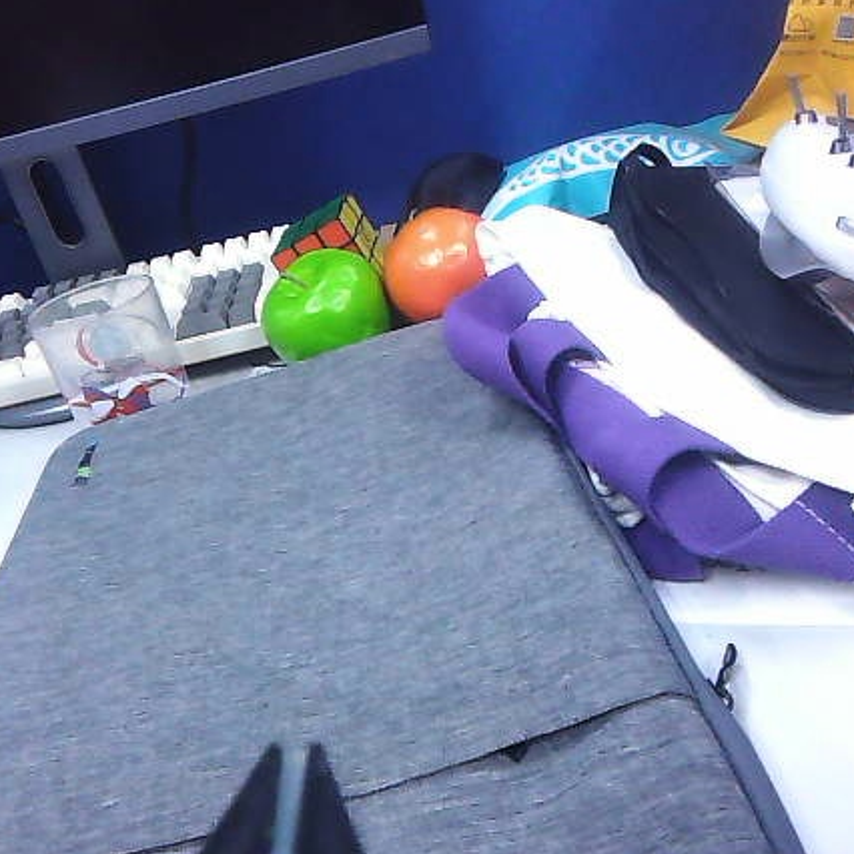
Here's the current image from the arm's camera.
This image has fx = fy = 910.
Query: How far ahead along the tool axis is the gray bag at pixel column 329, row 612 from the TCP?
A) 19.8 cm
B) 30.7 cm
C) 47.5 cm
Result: A)
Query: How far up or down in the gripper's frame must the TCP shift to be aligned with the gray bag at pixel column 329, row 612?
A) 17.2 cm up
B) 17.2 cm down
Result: B)
